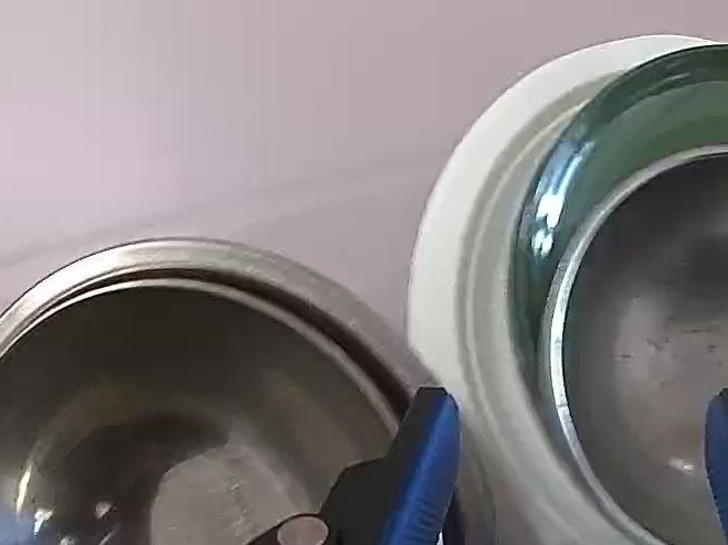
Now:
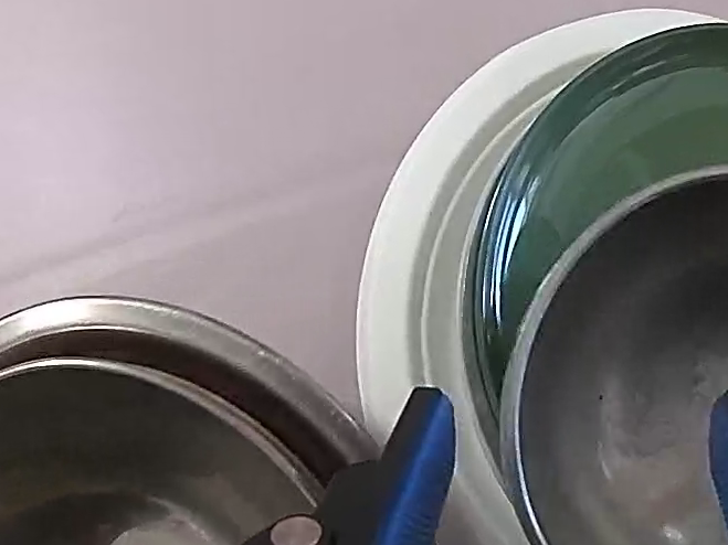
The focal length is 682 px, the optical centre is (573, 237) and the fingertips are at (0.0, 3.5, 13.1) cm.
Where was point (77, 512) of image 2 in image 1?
[139, 437]
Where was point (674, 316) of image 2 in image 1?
[691, 277]
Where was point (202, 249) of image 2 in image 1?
[260, 224]
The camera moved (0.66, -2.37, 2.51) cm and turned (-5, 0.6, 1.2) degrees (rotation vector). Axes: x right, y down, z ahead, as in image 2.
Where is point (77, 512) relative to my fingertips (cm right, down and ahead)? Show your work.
In image 1: (139, 437)
Lens distortion: too large to triangulate
Depth by eye: about 12.2 cm
Right of the camera: about -12.0 cm
Down from the camera: about 6.7 cm
Offset = (right, down, depth) - fingertips = (-12.0, 6.7, 12.2) - (0.0, 3.5, 13.1) = (-12.0, 3.2, -0.9) cm
Between the fingers? no
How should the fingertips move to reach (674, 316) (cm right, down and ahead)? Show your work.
In image 1: (691, 277)
Lens distortion: small
With the camera's turn undone = (691, 277) rotated by (5, -0.6, -1.2) degrees = (684, 215)
Parallax in y = 215 - 316 = -101 px
Pixels from centre = 215 - 237 = -22 px
Depth = (focal length * move down - pixels from centre * move ahead) / parallax = (682 * (-2.37) - (-22) * 2.51) / (-101) = (-1616.34 - (-55.22)) / (-101) = -1561.12 / (-101) = 15.5 cm
Right of the camera = (x - centre x) * depth / focal length = (674 - 573) * 15.5 / 682 = 2.3 cm
Down from the camera = (y - centre y) * depth / focal length = (316 - 237) * 15.5 / 682 = 1.8 cm
Offset = (right, down, depth) - fingertips = (2.3, 1.8, 15.5) - (0.0, 3.5, 13.1) = (2.3, -1.7, 2.4) cm
Between the fingers? no
